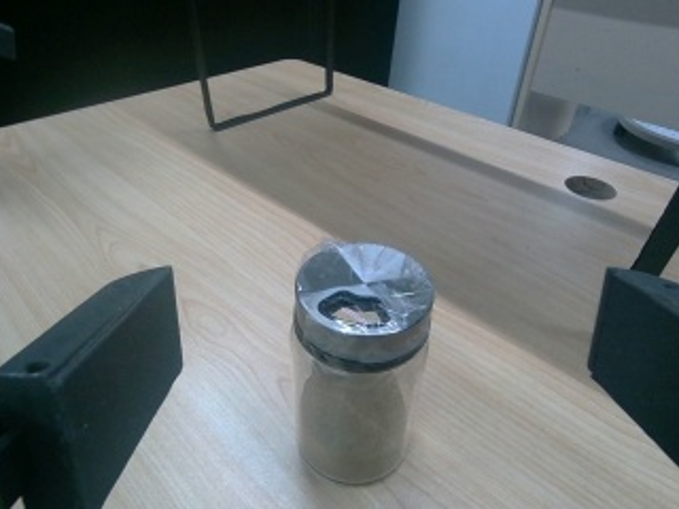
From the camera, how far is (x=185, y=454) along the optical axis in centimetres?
23.9

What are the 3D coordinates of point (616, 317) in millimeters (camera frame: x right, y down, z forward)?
(53, 12, 88)

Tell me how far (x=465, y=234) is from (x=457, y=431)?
20.4cm

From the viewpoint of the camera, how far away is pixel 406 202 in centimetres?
45.9

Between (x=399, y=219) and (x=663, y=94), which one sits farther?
(x=663, y=94)

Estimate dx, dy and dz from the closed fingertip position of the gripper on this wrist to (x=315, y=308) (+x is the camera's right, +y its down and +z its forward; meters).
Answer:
(-0.018, 0.012, 0.050)

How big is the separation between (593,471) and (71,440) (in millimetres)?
259

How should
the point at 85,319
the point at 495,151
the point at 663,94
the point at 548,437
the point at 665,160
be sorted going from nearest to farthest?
1. the point at 85,319
2. the point at 548,437
3. the point at 495,151
4. the point at 663,94
5. the point at 665,160

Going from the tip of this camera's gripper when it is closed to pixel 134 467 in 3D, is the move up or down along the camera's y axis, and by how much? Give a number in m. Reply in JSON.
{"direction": "down", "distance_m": 0.101}

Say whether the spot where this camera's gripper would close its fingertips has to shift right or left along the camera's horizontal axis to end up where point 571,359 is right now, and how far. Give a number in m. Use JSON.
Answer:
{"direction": "right", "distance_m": 0.143}

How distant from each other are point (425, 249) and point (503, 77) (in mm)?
1506

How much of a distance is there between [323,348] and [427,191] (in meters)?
0.344

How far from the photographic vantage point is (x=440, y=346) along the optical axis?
0.308 meters

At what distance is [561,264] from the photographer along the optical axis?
1.261ft

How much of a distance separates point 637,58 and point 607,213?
121.9 cm

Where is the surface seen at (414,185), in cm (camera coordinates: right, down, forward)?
(8.0, -7.3, 48.9)

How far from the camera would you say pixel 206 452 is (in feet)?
0.790

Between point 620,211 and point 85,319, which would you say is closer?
point 85,319

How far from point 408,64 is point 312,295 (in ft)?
6.401

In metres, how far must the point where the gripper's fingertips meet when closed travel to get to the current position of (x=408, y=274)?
0.065

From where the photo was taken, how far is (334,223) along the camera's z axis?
423mm

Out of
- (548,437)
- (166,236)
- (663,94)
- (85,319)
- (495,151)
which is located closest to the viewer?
(85,319)

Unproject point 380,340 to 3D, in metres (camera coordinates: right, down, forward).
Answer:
(0.014, 0.029, 0.156)

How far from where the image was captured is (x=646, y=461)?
24.1 cm

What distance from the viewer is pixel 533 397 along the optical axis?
276 mm

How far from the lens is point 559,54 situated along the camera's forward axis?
1506mm
